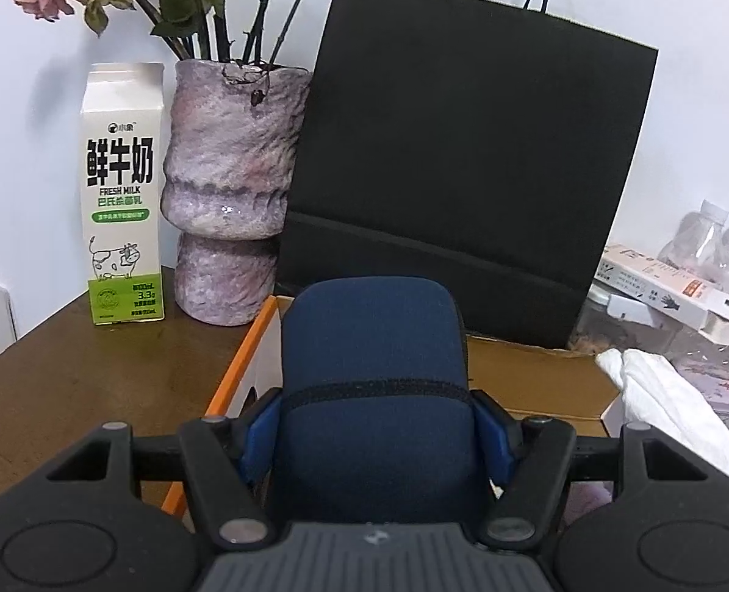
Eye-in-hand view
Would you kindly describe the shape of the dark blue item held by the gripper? Rectangular with rounded corners
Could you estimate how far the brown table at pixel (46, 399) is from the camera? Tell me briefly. It's 283 millimetres away.
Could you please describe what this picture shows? A black gripper holds a dark blue case above an open box on a brown table, with a milk carton, a textured vase of flowers, a large black paper bag and other items behind it.
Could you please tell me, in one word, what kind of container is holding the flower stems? Vase
